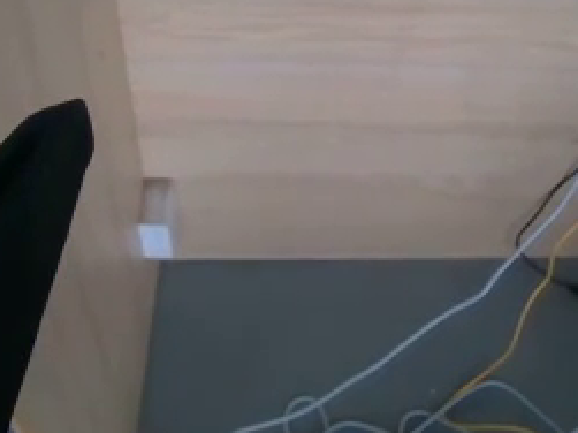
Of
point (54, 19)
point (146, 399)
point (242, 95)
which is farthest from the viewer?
point (146, 399)

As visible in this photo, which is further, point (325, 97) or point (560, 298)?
point (560, 298)

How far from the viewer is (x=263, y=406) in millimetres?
1176

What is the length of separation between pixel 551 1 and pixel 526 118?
0.656 feet

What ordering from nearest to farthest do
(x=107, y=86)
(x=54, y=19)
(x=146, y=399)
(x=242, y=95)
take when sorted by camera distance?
1. (x=54, y=19)
2. (x=107, y=86)
3. (x=242, y=95)
4. (x=146, y=399)

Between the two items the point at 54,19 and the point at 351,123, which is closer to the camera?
the point at 54,19

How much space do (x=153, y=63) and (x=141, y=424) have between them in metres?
0.529

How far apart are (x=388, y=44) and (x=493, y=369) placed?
0.563 metres

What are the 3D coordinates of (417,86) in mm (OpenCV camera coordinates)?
(171, -169, 998)

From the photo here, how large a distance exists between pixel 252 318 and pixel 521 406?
434 mm

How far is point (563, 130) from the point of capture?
1072 mm

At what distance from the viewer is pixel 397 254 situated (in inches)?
51.22

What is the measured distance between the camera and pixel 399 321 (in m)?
1.255

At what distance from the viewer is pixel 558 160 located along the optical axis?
1.123 metres

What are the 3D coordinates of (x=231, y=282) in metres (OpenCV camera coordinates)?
(-0.090, 0.107, 1.284)

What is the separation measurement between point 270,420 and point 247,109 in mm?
461

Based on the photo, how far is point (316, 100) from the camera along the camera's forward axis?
101.2cm

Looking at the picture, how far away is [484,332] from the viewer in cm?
124.8

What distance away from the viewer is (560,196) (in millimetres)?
1185

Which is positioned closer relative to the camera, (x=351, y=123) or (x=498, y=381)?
(x=351, y=123)

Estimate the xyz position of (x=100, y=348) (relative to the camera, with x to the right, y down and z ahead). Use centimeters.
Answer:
(-20.5, 14.5, 88.1)

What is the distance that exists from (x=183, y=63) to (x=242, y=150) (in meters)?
0.177

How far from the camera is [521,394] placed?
1196 millimetres
